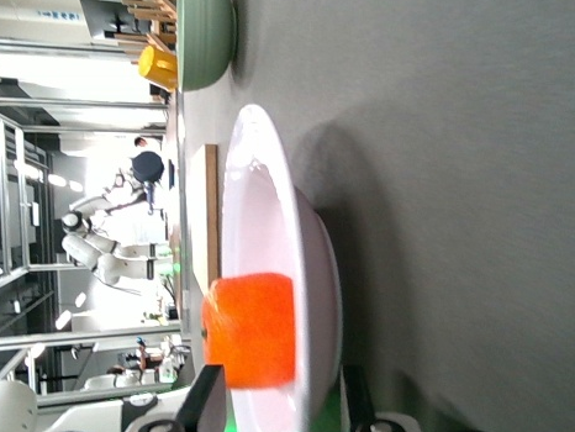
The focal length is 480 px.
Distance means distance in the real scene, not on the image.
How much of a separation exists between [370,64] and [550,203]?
0.108m

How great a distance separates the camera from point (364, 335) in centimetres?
19.9

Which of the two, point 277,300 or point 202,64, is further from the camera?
point 202,64

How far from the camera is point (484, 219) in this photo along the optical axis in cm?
12.5

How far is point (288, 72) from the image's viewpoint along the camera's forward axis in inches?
12.11

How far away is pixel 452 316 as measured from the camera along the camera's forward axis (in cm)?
13.9

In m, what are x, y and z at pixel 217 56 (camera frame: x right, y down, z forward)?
(-0.071, -0.163, 0.495)

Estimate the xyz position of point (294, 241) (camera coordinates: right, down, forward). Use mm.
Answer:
(2, 9, 166)

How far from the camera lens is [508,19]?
11.6 centimetres

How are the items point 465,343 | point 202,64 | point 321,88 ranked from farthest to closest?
point 202,64 > point 321,88 > point 465,343

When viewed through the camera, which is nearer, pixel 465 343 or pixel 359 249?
pixel 465 343

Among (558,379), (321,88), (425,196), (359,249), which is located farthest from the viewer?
(321,88)

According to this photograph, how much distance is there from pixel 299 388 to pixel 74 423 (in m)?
0.710

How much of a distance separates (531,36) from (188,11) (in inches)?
16.21

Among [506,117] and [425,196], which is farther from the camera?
[425,196]

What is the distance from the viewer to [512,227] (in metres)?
0.115

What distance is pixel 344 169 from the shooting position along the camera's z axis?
21.8 centimetres

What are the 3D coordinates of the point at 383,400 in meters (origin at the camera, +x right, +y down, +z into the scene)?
(0.037, 0.072, 0.183)

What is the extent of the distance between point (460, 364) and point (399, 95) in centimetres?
9.3

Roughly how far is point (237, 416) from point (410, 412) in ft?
0.587

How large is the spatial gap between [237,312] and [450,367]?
4.18 inches

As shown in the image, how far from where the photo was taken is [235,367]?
0.697 feet

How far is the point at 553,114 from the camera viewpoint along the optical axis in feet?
0.337
